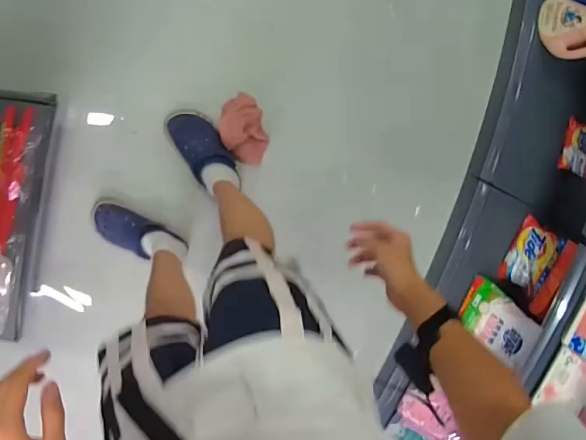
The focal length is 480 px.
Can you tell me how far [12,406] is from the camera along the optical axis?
12.06 inches

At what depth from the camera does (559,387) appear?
1.11 metres

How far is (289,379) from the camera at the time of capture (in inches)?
20.10

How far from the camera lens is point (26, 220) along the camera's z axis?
1.07 meters

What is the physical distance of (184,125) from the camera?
50.53 inches

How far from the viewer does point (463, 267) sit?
60.95 inches

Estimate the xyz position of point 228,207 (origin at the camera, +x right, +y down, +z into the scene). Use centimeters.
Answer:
(-14.9, -2.8, 111.1)

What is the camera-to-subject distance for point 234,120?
130.6cm

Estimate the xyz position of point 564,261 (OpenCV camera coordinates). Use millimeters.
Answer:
(885, 76, 1348)

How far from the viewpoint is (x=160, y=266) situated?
3.877 ft

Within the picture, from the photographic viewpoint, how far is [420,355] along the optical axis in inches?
22.55
